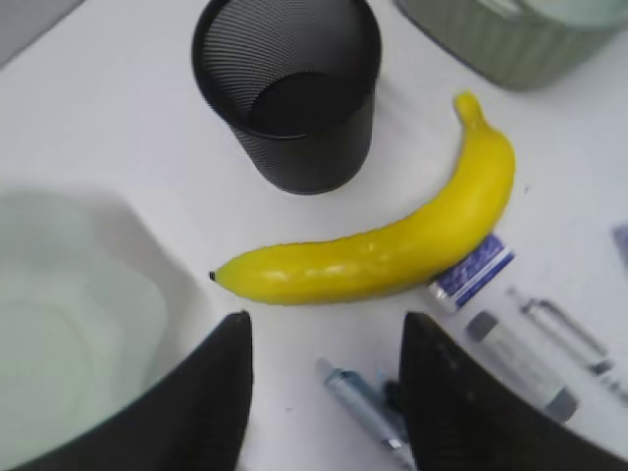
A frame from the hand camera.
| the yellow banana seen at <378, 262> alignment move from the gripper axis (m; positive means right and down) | +0.03, +0.04 |
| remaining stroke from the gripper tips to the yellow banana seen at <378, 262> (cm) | 12 |
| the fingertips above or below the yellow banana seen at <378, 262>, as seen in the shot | below |
